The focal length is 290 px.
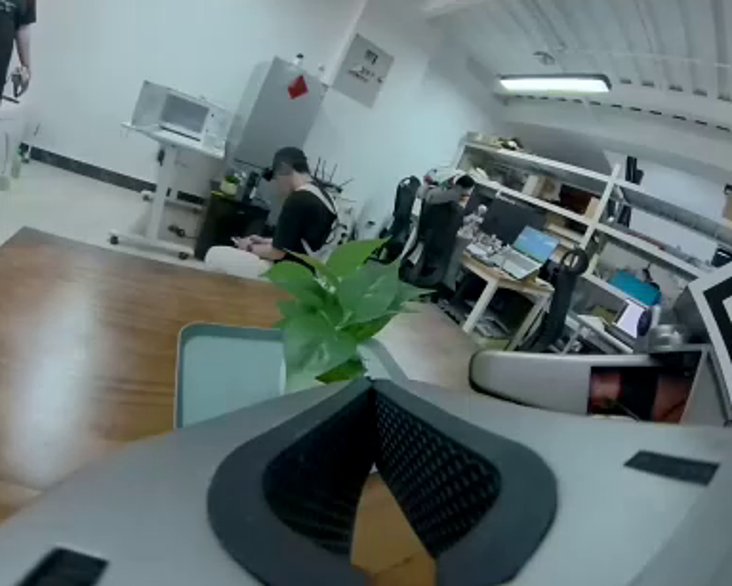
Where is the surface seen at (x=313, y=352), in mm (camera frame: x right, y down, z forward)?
(-42, 48, 235)

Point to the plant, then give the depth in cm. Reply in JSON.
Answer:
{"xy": [338, 300], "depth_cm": 30.0}

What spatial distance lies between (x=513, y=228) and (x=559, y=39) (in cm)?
191.3

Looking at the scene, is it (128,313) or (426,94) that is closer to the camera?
(128,313)

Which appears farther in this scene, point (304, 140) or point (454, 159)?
point (454, 159)

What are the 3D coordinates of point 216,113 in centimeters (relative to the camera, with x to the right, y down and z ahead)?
(-95.6, -107.7, 145.1)

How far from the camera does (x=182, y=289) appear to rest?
44.7 centimetres

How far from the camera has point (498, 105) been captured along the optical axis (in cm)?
322.7

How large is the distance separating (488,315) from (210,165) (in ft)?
10.281

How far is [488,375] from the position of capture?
0.522 feet

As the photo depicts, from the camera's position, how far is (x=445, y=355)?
0.661 metres

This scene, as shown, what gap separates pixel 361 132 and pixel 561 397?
2.985m

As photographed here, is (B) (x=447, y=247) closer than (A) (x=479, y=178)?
Yes

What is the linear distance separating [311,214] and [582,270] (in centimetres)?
163.2

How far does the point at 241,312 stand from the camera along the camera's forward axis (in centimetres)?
47.4

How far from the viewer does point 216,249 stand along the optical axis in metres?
1.485

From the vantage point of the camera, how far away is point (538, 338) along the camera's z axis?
1764 millimetres

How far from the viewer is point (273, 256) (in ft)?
4.741
